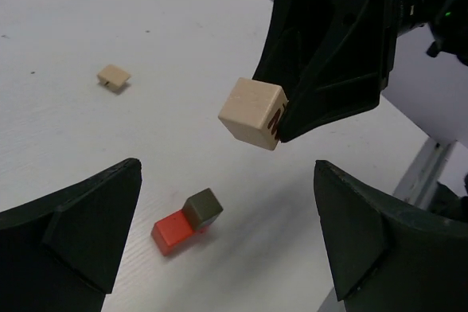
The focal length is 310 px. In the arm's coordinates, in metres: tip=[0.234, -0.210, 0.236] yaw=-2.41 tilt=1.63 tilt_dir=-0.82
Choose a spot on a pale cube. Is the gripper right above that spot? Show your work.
Pale cube: at (252, 113)
Where the gripper would land: (147, 293)
Gap right in the image ≈ 0.013 m
Gap up in the image ≈ 0.037 m
Image right, in the arm's axes = (cos(yaw), sin(yaw)) = (cos(-2.41), sin(-2.41)) = (-0.744, -0.668)
Image up, in the arm's axes = (-sin(yaw), cos(yaw)) = (0.668, -0.744)
Move = gap right × image right + gap up × image up = 0.013 × (-0.744, -0.668) + 0.037 × (0.668, -0.744) = (0.015, -0.036) m
Target = tip + move = (0.234, -0.210) + (0.015, -0.036) = (0.249, -0.246) m
Length of the move = √(0.015² + (-0.036)²) = 0.039 m
Lined up (within 0.02 m)? 0.039 ≥ 0.02, so no
